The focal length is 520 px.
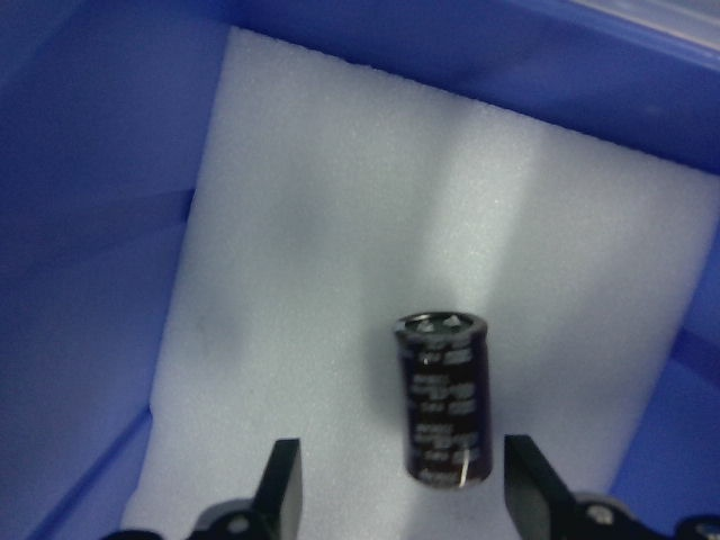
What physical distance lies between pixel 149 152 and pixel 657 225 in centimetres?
18.3

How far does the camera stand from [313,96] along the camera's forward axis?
18.9 centimetres

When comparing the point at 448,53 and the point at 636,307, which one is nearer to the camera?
the point at 448,53

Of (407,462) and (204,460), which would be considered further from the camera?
(204,460)

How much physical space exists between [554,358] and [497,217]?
0.205 ft

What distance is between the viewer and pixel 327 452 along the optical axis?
22.0 cm

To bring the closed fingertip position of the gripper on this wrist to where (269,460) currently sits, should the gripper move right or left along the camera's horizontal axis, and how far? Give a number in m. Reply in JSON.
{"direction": "left", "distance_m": 0.037}

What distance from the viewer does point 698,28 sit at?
0.425 feet

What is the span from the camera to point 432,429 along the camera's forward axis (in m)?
0.172

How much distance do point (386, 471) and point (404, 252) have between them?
0.095 m

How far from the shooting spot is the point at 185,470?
0.727 feet

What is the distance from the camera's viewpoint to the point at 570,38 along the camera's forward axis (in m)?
0.137

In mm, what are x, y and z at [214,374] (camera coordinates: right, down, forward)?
(-62, 44, 213)

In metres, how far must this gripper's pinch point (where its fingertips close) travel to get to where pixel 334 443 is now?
0.065

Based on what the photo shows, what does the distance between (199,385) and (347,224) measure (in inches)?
3.56

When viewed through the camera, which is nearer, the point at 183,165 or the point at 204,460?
the point at 183,165

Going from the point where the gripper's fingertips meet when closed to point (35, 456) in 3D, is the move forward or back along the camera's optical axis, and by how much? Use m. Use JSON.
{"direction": "back", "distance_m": 0.027}

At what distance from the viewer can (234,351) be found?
0.211m

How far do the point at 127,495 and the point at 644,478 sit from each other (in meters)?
0.210

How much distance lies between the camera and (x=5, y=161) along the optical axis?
10.3cm

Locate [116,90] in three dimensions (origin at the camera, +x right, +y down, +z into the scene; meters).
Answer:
(-0.064, -0.045, 0.132)

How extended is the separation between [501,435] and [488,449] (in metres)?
0.043

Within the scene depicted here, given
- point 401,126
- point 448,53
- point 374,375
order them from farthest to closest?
point 374,375 > point 401,126 > point 448,53

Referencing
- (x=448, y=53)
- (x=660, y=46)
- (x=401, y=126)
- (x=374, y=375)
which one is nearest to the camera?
(x=660, y=46)

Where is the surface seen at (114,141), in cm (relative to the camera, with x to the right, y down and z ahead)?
(-6.7, -3.3, 13.7)

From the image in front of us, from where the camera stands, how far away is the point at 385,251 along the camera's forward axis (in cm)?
20.1

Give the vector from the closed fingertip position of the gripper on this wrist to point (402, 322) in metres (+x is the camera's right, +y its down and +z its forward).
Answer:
(0.003, -0.039, 0.038)
